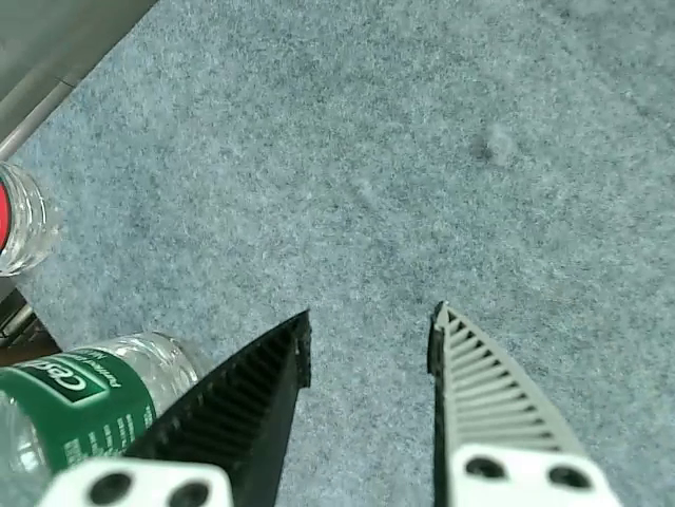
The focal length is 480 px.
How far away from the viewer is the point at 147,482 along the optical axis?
7.2cm

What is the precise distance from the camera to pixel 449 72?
0.226 metres

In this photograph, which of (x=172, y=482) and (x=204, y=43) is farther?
(x=204, y=43)

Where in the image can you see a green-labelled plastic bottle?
[75, 397]

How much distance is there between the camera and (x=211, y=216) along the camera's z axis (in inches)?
9.74

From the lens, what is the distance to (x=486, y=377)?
99mm

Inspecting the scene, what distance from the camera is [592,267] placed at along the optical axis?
0.213 meters

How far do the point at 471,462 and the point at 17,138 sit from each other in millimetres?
296

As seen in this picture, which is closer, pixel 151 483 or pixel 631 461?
pixel 151 483

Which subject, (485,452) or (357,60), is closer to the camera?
(485,452)

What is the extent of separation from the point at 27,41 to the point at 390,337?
258 millimetres

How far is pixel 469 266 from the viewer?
0.223m

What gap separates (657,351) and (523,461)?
0.173m

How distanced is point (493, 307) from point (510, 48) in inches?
4.72

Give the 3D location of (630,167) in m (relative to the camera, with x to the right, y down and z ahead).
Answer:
(0.130, -0.038, 0.211)

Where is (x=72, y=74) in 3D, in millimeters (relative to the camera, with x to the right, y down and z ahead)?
(-147, -99, 266)

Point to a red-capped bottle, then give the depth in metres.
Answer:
(17, 217), 0.235 metres

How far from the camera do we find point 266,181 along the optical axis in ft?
0.794

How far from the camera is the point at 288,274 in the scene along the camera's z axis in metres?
0.240
